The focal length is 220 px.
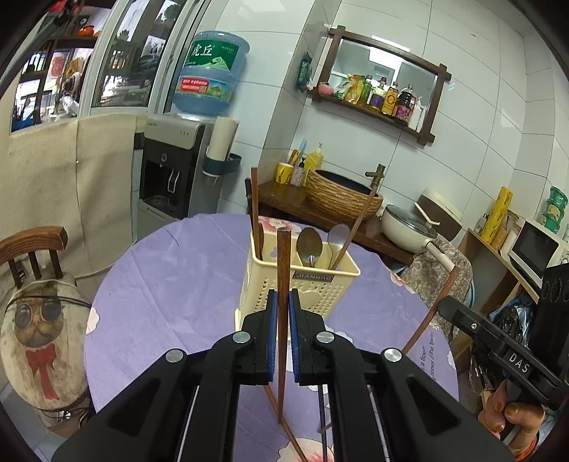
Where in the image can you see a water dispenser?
[171,171]

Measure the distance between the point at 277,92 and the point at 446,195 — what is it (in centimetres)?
112.6

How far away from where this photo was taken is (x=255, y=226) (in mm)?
258

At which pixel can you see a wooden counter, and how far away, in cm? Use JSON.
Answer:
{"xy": [285, 203], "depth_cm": 91.5}

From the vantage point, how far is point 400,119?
2.954 ft

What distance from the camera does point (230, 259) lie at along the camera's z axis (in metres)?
0.462

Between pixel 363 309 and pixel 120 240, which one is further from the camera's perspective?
pixel 120 240

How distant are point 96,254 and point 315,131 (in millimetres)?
1346

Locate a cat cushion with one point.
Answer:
[39,327]

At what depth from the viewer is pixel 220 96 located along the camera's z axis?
719 mm

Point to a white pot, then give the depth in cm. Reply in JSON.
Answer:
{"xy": [409, 224], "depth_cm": 78.7}

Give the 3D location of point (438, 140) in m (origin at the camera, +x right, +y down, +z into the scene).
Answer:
(0.912, -0.586, 0.952)

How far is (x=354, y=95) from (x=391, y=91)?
220 millimetres

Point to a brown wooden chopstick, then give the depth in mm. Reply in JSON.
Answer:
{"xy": [283, 270], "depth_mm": 117}

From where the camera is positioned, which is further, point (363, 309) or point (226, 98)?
point (226, 98)

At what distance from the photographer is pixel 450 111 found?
84.8cm

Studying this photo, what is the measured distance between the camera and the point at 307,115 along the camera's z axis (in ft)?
3.769

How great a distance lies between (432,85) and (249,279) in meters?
1.448

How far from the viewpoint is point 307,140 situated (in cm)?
120.6

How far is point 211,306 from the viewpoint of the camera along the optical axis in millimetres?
338

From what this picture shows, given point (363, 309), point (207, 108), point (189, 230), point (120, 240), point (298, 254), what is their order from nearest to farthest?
point (298, 254) → point (363, 309) → point (189, 230) → point (207, 108) → point (120, 240)

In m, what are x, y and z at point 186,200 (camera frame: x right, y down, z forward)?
(-0.402, -0.160, 0.822)

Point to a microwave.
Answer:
(533,249)
